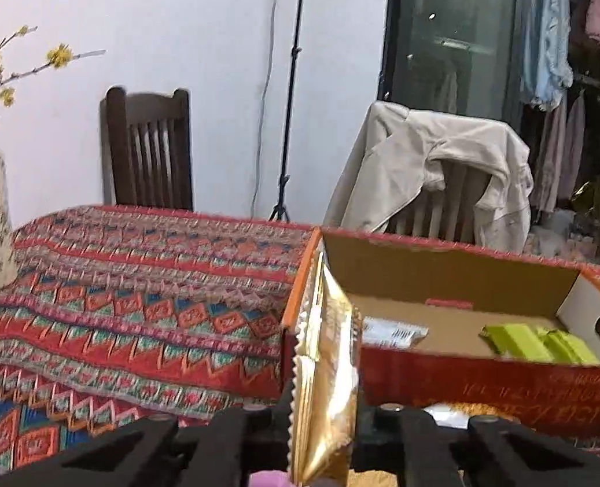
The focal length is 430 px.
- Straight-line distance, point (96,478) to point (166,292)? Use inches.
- ~16 in
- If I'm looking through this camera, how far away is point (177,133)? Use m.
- ~1.15 m
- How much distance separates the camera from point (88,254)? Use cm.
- ~54 cm
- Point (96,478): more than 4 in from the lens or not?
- No
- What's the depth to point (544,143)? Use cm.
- ~287 cm
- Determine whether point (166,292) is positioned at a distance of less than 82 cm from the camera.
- Yes
